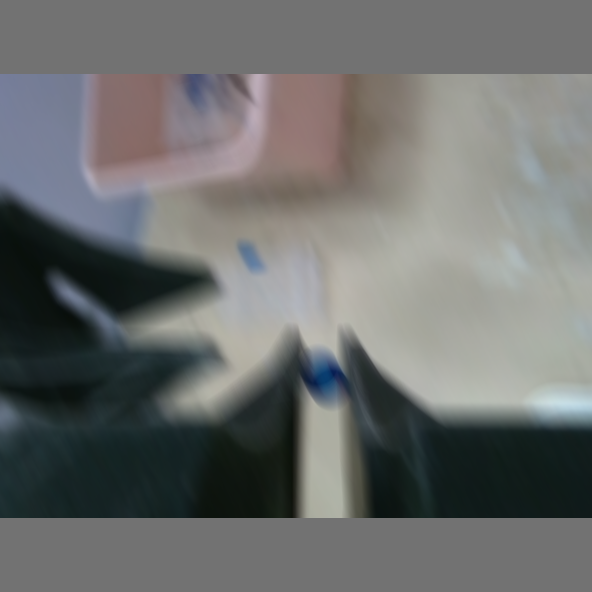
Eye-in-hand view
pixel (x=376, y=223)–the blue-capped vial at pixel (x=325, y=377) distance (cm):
29.7
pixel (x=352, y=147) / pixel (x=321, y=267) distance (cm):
13.0
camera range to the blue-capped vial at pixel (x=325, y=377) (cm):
12.6
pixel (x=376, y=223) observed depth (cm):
39.7
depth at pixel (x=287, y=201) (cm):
47.5
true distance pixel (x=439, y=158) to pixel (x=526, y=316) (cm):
15.9
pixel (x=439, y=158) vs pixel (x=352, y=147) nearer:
pixel (x=439, y=158)
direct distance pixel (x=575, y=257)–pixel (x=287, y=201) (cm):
30.3
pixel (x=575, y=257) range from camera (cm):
28.4
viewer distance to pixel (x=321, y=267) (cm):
44.2
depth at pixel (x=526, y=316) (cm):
30.6
